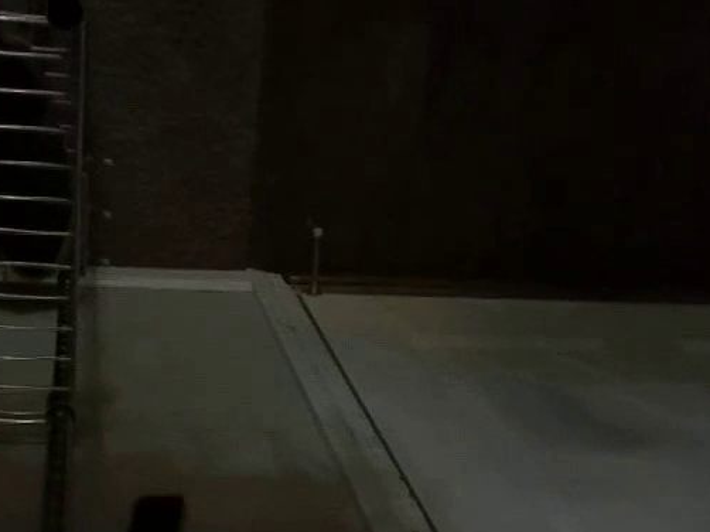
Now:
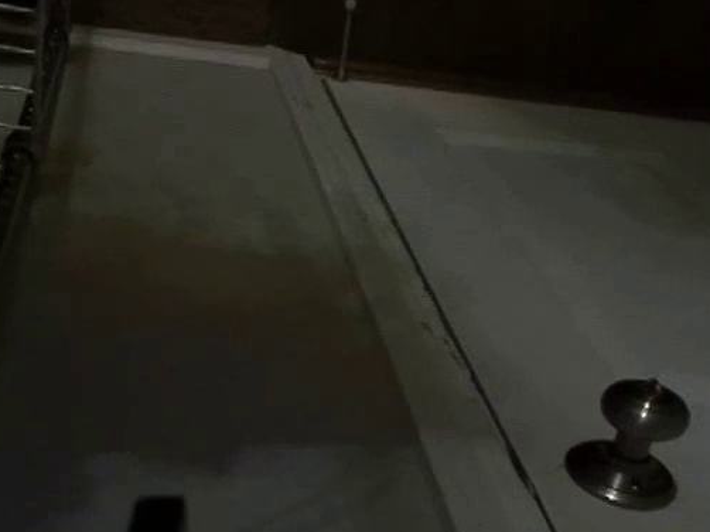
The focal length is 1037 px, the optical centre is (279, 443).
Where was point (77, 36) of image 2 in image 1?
[85, 278]
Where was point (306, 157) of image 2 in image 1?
[295, 377]
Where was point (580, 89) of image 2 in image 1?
[523, 282]
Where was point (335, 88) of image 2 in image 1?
[311, 303]
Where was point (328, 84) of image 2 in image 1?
[304, 299]
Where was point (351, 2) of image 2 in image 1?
[319, 230]
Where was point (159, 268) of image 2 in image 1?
[188, 500]
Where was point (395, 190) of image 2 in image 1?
[375, 401]
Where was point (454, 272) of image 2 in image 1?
[434, 477]
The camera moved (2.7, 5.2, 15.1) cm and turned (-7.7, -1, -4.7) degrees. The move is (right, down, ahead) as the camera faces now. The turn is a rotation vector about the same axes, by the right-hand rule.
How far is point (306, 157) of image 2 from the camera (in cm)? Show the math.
Same point in image 1: (295, 377)
Lens distortion: small
With the camera's turn undone = (295, 377) rotated by (7.7, 1, 4.7) degrees = (325, 237)
Parallax in y = 237 - 157 = 80 px
Pixels from centre = 237 - 443 = -206 px
Depth = (focal length × move down - pixels from centre × move ahead) / parallax = (1037 × 5.2 - (-206) × 15.1) / 80 = (5392.4 - (-3110.6)) / 80 = 8503 / 80 = 106.3 cm
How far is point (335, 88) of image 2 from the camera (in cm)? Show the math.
Same point in image 1: (311, 303)
Lens distortion: small
With the camera's turn undone = (311, 303) rotated by (7.7, 1, 4.7) degrees = (348, 162)
Parallax in y = 162 - 88 = 74 px
Pixels from centre = 162 - 443 = -281 px
Depth = (focal length × move down - pixels from centre × move ahead) / parallax = (1037 × 5.2 - (-281) × 15.1) / 74 = (5392.4 - (-4243.1)) / 74 = 9635.5 / 74 = 130.2 cm
